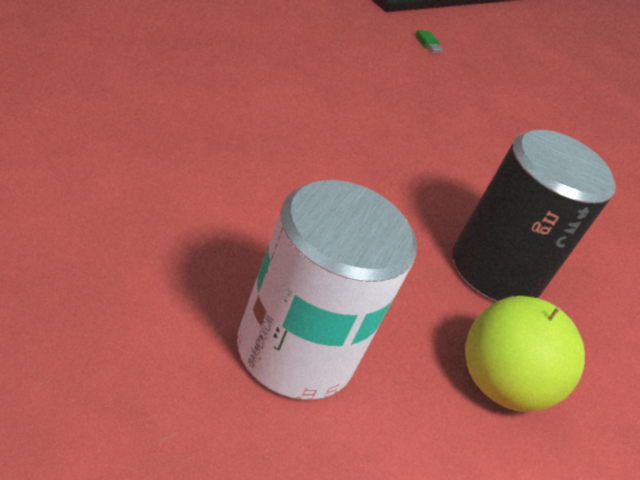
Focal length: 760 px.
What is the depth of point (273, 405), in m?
0.428
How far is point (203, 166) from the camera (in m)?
0.563
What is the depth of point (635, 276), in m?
0.627
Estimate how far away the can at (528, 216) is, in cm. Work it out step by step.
Real span ≈ 12.6 cm
Endpoints: (476, 290), (581, 143)
Apparent span = √((581 - 476)² + (290 - 143)²) = 181 px
Distance from the camera = focal length · real span / apparent span = 760 · 12.6 / 181 = 52.9 cm
